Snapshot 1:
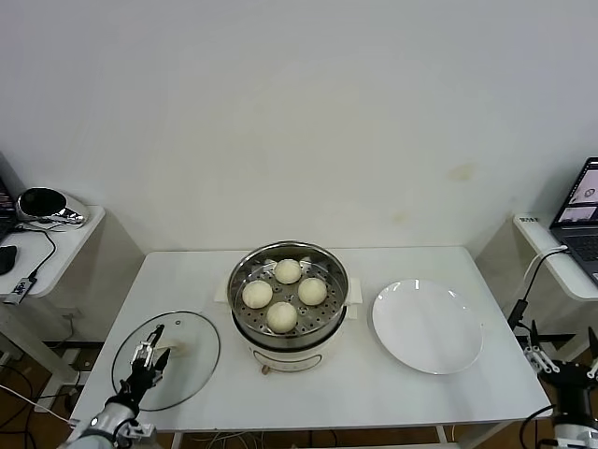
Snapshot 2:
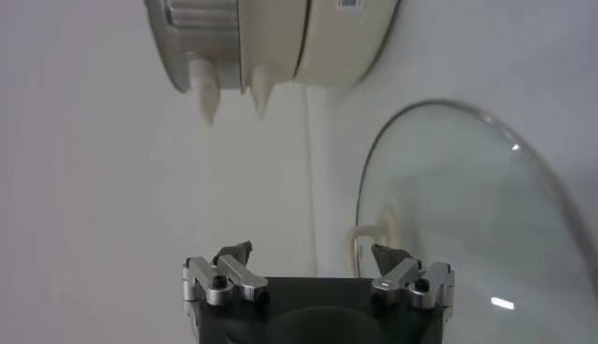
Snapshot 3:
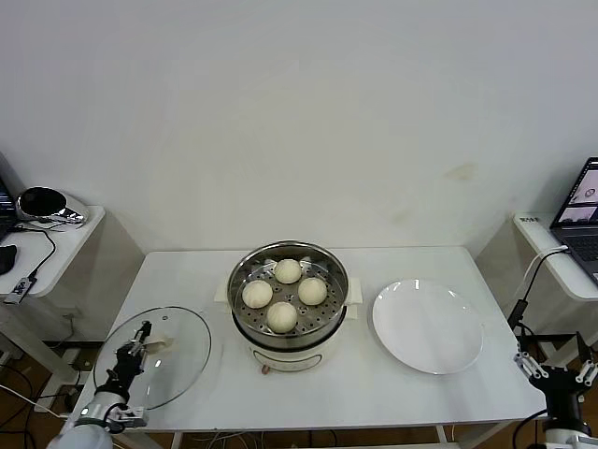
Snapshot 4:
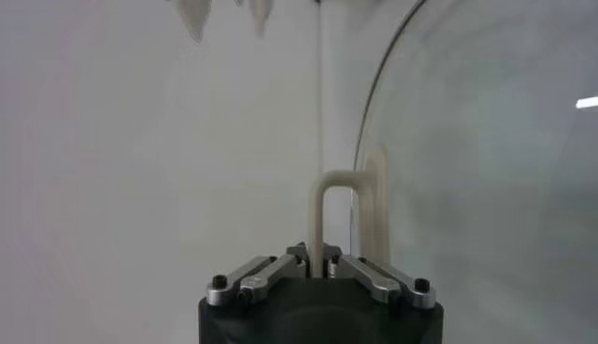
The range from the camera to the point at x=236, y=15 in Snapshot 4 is 59 cm.
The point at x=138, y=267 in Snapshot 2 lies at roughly 61 cm from the camera.
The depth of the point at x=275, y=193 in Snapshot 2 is 65 cm.
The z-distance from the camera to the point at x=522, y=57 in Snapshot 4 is 18 cm.
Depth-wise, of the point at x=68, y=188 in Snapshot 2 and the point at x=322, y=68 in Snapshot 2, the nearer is the point at x=322, y=68 in Snapshot 2.
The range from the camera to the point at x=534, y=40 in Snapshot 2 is 18 cm.
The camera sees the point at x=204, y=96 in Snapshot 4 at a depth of 59 cm.
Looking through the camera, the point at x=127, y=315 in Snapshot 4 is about 60 cm away.
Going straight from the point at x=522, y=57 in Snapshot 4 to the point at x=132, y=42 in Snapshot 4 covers 62 cm.
